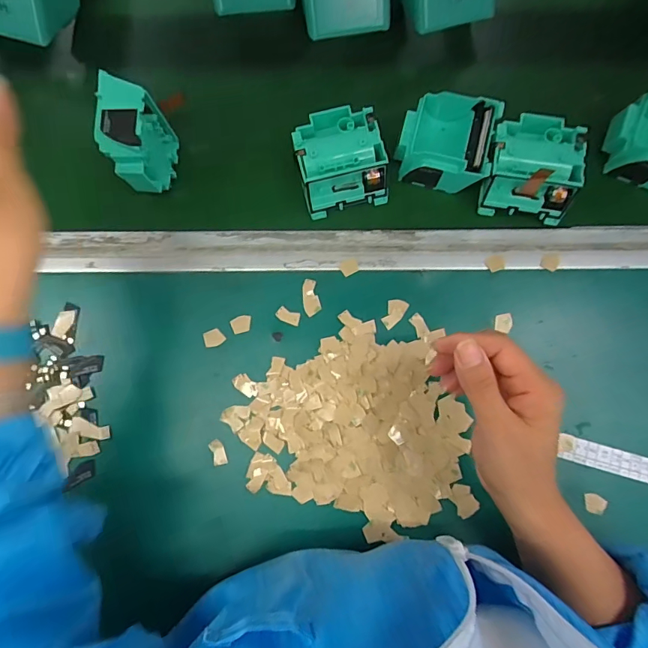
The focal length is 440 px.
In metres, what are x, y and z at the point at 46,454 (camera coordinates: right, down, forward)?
(-0.172, 0.081, 0.274)

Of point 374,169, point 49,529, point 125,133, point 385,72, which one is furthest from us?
point 385,72

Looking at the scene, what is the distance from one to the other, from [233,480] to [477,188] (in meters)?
0.328

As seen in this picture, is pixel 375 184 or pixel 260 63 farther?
pixel 260 63

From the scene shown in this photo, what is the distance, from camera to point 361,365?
1.211 ft

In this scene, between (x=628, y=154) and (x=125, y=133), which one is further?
(x=628, y=154)

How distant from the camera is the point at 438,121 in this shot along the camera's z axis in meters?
0.405

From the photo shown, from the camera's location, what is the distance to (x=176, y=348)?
0.379 meters

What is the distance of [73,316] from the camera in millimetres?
383

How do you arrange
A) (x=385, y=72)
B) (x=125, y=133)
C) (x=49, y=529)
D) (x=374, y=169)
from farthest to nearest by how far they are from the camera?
(x=385, y=72) → (x=374, y=169) → (x=125, y=133) → (x=49, y=529)

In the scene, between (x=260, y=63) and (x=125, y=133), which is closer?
(x=125, y=133)

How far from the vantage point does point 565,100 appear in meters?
0.467

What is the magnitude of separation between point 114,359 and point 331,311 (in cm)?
19.1

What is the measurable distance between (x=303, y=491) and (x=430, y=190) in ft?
0.948

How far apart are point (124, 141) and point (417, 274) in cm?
26.2

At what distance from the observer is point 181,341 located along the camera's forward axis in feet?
1.245

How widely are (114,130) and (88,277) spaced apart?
0.415ft

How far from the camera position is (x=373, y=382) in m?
0.364

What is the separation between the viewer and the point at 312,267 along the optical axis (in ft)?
1.278

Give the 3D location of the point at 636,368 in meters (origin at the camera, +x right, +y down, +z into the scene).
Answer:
(0.335, 0.048, 0.472)

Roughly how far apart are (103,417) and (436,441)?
0.278 metres

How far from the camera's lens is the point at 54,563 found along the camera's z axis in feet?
0.790

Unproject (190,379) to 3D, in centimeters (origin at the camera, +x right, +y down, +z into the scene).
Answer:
(-11.4, 4.7, 37.6)
